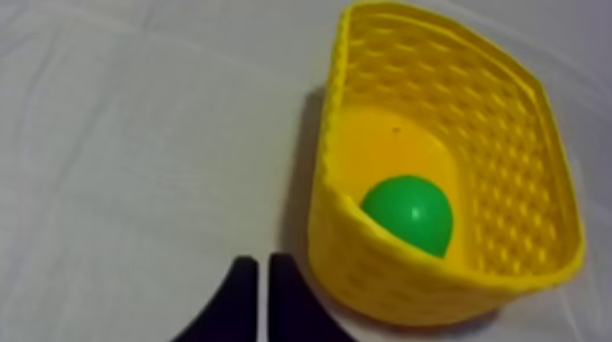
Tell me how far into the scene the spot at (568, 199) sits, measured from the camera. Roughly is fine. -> ~296 millimetres
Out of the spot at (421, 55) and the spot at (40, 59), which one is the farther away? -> the spot at (421, 55)
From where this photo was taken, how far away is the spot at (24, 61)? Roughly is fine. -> ~329 millimetres
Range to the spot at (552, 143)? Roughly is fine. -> ~334 millimetres
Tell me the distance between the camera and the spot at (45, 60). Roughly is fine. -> ~335 millimetres
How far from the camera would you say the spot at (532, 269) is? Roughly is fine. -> ~299 millimetres
